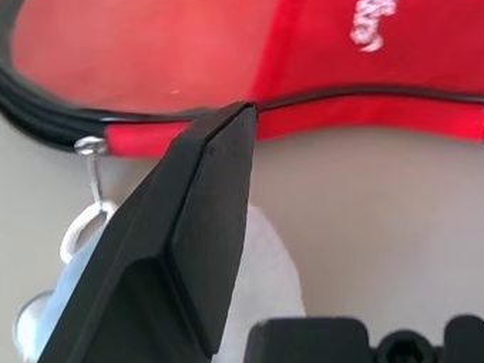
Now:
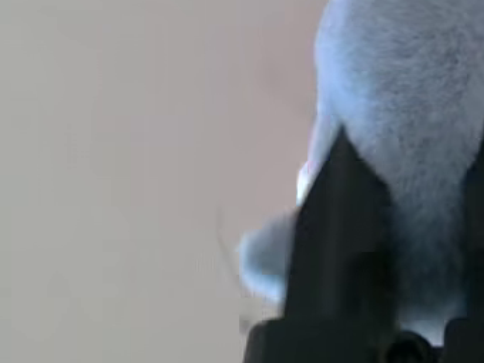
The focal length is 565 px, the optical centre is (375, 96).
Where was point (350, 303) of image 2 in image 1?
on the gripper
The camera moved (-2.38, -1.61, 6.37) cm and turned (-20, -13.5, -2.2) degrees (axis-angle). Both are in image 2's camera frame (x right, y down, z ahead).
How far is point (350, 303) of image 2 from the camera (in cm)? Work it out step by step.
In image 1: it moves with the camera, so can't triangulate
Depth by eye ≈ 7.5 cm
